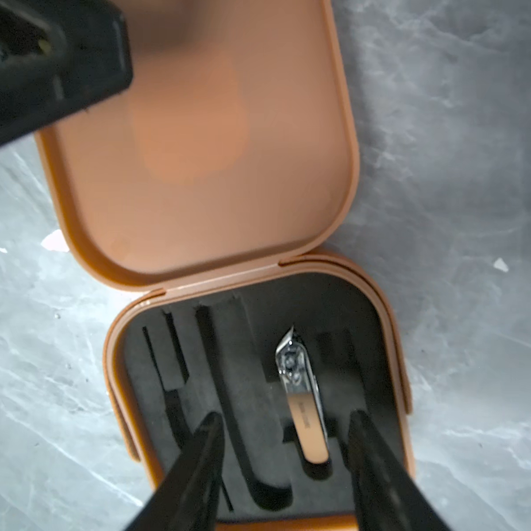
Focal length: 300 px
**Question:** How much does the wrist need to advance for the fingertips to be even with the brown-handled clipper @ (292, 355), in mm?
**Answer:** Approx. 18 millimeters.

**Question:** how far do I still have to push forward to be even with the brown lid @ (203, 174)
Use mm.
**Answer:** Around 43 millimeters forward.

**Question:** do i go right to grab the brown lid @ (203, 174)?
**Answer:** no

